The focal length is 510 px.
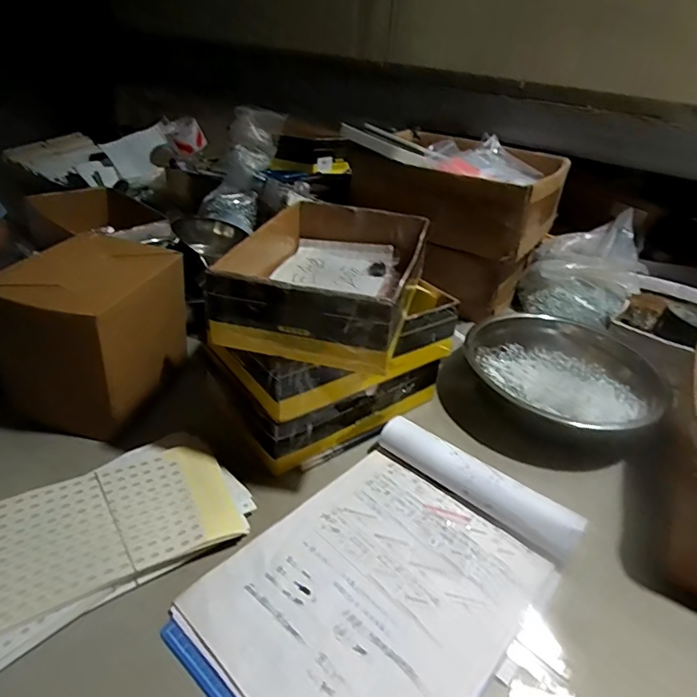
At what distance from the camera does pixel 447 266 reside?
0.862 meters

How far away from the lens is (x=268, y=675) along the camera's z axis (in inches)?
15.26

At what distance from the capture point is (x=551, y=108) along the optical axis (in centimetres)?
85.0

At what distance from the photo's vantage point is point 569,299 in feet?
2.731

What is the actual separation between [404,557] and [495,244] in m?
0.492

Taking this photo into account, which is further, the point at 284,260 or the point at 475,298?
the point at 475,298

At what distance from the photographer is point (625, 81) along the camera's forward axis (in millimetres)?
777

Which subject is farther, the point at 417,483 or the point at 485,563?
the point at 417,483

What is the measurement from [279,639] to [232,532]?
98mm

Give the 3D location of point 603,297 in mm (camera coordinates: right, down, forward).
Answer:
(414, -83, 830)

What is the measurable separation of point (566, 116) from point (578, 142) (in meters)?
0.049

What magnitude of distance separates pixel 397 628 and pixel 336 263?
385mm

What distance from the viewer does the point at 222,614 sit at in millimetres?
421

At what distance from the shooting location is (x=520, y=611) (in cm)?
44.2

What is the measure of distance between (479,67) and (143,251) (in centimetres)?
65.2

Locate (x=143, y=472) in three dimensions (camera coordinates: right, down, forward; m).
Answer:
(-0.199, 0.120, 0.506)

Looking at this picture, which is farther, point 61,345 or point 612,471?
point 612,471

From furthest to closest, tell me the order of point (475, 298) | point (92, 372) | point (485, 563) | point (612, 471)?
point (475, 298) → point (612, 471) → point (92, 372) → point (485, 563)

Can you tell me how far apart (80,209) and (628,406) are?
968 mm

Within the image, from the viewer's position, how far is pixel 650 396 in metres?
0.626

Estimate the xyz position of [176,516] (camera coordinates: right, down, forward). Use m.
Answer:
(-0.154, 0.150, 0.470)

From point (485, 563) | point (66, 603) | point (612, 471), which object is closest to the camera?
point (66, 603)

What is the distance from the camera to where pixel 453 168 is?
2.627ft
